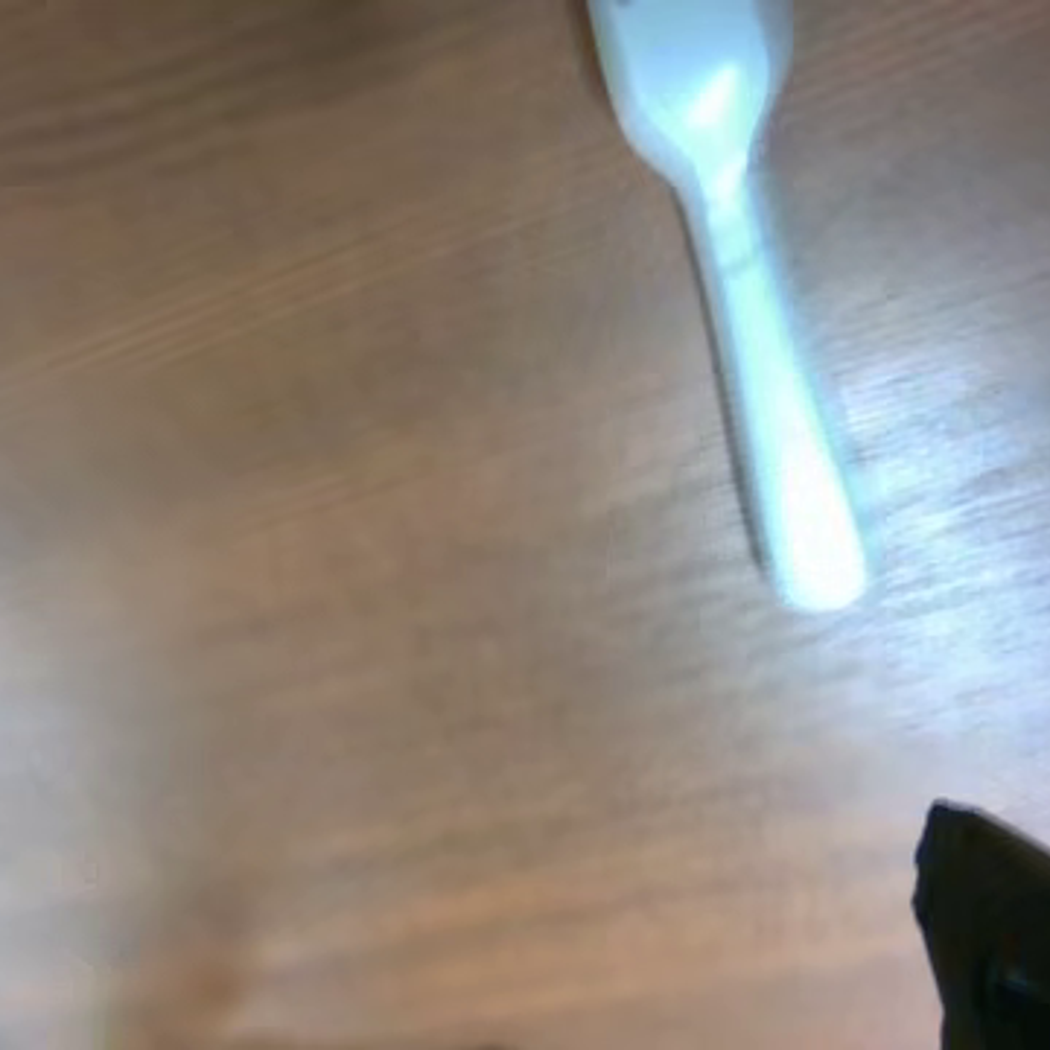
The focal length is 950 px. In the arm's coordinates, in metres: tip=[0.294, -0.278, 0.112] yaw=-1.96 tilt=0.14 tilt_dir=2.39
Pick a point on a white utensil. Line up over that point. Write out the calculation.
White utensil: pixel (695, 53)
Where the gripper would land: (444, 377)
Offset right in the picture ~ 0.041 m
Offset up in the picture ~ 0.063 m
Picture right, in the arm's axes = (cos(yaw), sin(yaw)) = (cos(-1.96), sin(-1.96)) = (-0.379, -0.925)
Picture up, in the arm's axes = (-sin(yaw), cos(yaw)) = (0.925, -0.379)
Move = offset right * picture right + offset up * picture up = 0.041 * (-0.379, -0.925) + 0.063 * (0.925, -0.379) = (0.043, -0.062) m
New position = tip + move = (0.294, -0.278) + (0.043, -0.062) = (0.337, -0.340) m
Distance to move = sqrt(0.043**2 + (-0.062)**2) = 0.075 m
Lined up to begin with (within 0.02 m)? 0.075 >= 0.02, so no
